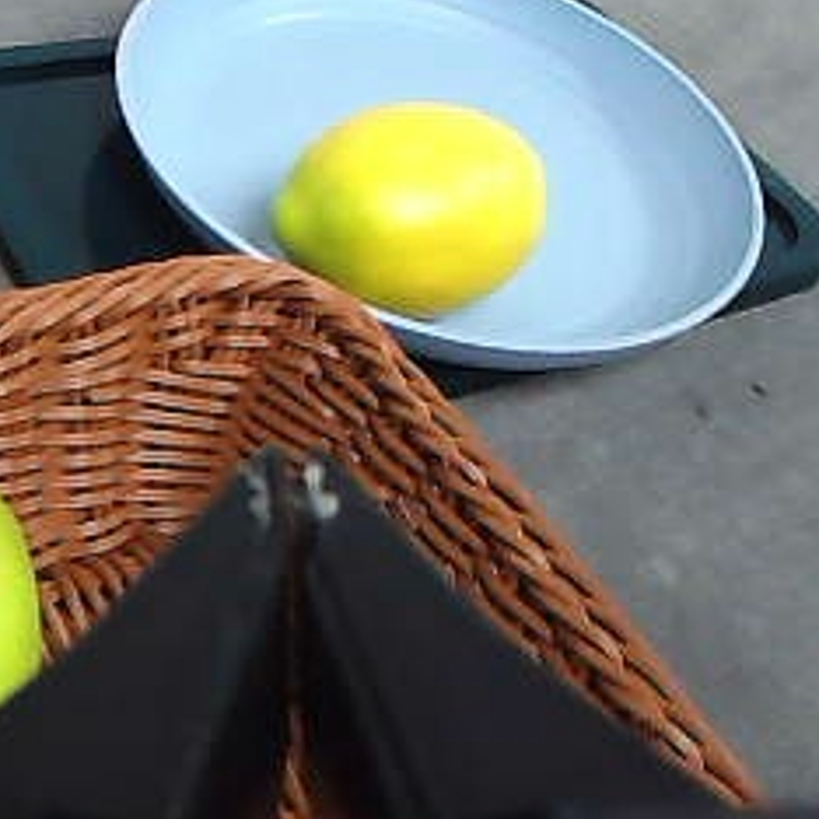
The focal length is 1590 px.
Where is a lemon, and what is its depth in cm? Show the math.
Pixel: (418, 201)
Opposite edges: (309, 148), (528, 257)
Apparent size = sqrt((528 - 309)**2 + (257 - 148)**2) = 245 px
Actual size ~ 6.7 cm
Distance from the camera = focal length * actual size / apparent size = 1590 * 6.7 / 245 = 43.5 cm
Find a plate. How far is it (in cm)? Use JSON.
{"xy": [278, 40], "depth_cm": 53.7}
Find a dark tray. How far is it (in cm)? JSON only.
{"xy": [22, 120], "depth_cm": 48.3}
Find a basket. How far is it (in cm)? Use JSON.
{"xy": [106, 400], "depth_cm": 35.0}
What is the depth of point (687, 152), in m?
0.522
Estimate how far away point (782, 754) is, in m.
0.373
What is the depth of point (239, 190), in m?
0.472
